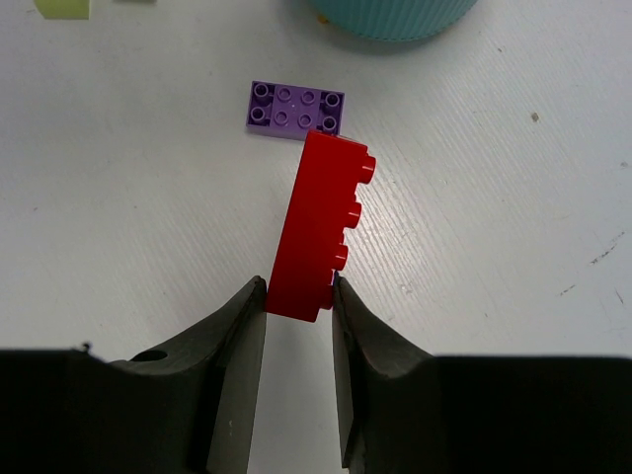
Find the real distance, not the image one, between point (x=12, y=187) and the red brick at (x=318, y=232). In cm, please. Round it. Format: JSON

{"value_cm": 27}

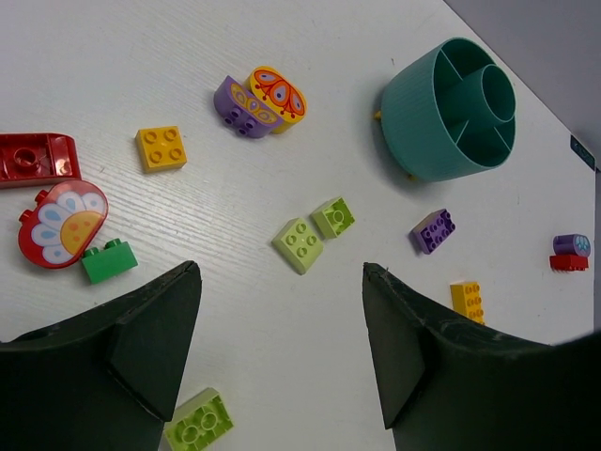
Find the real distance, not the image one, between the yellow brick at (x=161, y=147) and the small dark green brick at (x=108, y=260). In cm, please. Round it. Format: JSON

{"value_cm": 10}

